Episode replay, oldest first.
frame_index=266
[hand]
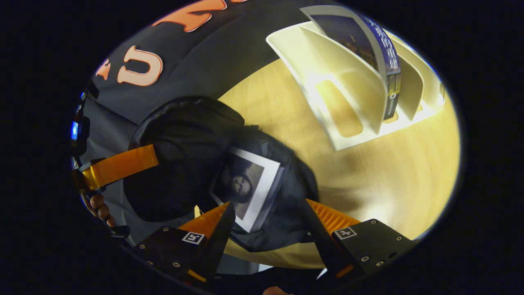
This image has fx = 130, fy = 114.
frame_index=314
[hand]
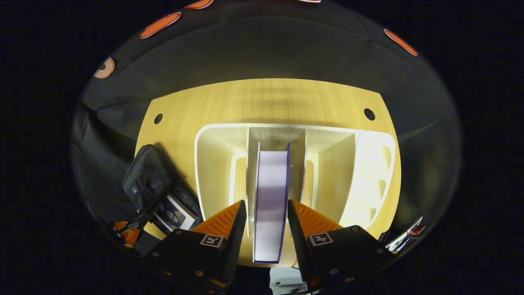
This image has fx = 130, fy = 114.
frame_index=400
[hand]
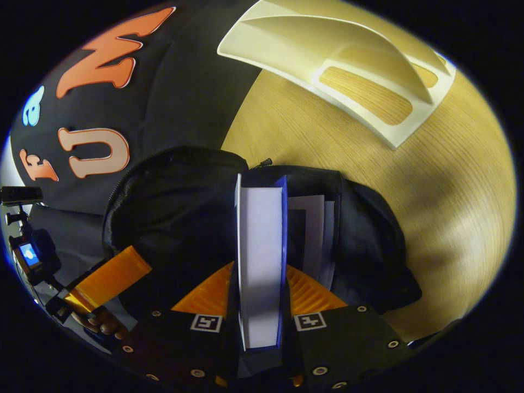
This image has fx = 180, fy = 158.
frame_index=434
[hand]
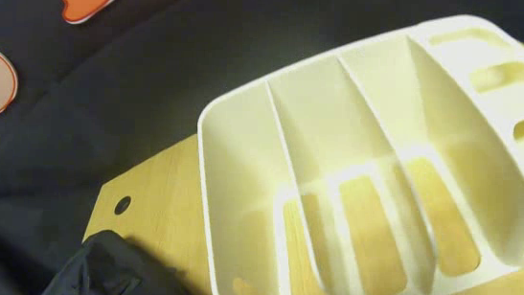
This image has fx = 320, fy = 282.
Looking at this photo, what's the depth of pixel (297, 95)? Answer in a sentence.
By my estimate, pixel (297, 95) is 12.3 inches from the camera.

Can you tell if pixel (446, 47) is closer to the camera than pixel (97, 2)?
yes

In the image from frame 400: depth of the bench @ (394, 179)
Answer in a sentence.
The bench @ (394, 179) has a depth from the camera of 5.8 inches.

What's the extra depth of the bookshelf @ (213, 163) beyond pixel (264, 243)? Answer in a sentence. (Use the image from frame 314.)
From the camera, the bookshelf @ (213, 163) is more distant than pixel (264, 243) by 5.4 inches.

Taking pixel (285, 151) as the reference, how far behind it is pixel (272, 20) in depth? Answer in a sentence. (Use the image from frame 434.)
The depth of pixel (272, 20) minus the depth of pixel (285, 151) comes out to 5.9 inches.

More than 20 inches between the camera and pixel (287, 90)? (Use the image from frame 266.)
no

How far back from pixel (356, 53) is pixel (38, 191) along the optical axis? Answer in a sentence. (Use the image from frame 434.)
Depth-wise, pixel (38, 191) exceeds pixel (356, 53) by 19.3 inches.

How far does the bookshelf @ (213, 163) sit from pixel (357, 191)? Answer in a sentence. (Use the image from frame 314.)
The distance of pixel (357, 191) from the bookshelf @ (213, 163) is about 10.6 inches.

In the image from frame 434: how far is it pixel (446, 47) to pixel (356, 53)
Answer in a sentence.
The distance from pixel (446, 47) to pixel (356, 53) is 3.5 inches.

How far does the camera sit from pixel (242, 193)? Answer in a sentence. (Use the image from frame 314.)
Pixel (242, 193) has a depth from the camera of 12.8 inches.

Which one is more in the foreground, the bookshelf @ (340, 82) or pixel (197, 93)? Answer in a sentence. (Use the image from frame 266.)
Looking at the bookshelf @ (340, 82) and pixel (197, 93), what sits nearer the lens is the bookshelf @ (340, 82).

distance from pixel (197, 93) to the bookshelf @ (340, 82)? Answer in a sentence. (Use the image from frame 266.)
In the real scene, pixel (197, 93) and the bookshelf @ (340, 82) are separated by 25.0 inches, point to point.

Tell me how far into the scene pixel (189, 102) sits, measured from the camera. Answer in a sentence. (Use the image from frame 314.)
Pixel (189, 102) appears at a camera distance of 16.3 inches.

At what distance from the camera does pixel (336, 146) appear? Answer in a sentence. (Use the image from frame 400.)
In camera coordinates, pixel (336, 146) has a depth of 8.6 inches.

